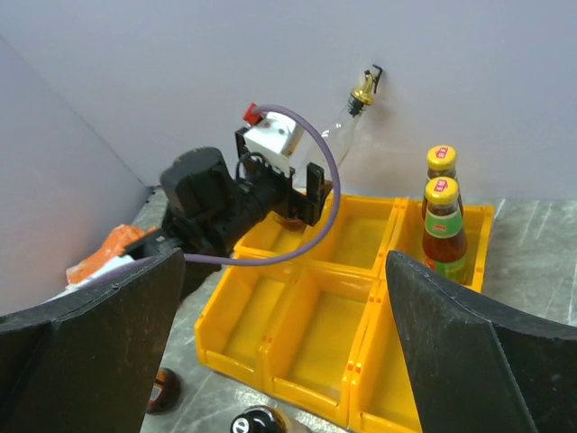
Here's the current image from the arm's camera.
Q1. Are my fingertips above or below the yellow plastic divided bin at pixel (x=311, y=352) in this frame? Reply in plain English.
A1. In the frame, the fingertips are above the yellow plastic divided bin at pixel (x=311, y=352).

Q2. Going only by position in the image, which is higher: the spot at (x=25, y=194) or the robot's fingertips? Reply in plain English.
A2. In the image, the spot at (x=25, y=194) appears higher than the robot's fingertips.

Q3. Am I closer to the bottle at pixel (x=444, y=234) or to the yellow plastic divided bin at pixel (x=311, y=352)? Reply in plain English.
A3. Comparing distances from the fingertips to the bottle at pixel (x=444, y=234) and to the yellow plastic divided bin at pixel (x=311, y=352), the shorter one belongs to the bottle.

